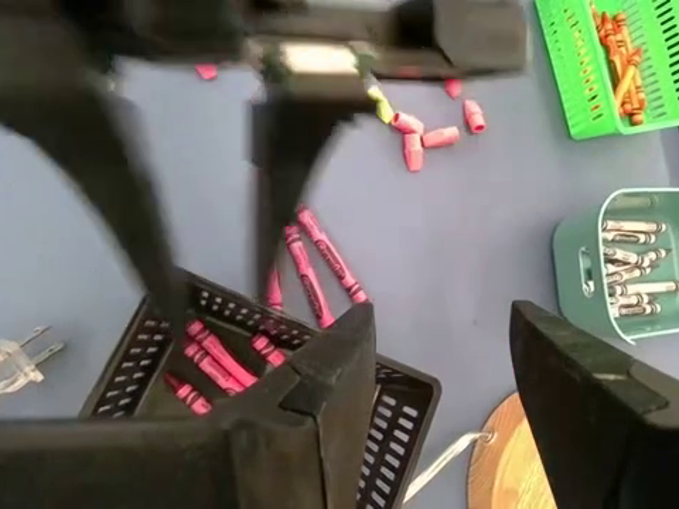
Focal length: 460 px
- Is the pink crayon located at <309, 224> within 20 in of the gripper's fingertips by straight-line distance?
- Yes.
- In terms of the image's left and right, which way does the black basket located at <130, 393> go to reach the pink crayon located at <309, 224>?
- Right.
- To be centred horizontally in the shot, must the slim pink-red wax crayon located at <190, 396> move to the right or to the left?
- Right.
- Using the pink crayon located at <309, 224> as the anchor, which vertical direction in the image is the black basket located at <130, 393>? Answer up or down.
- Down.
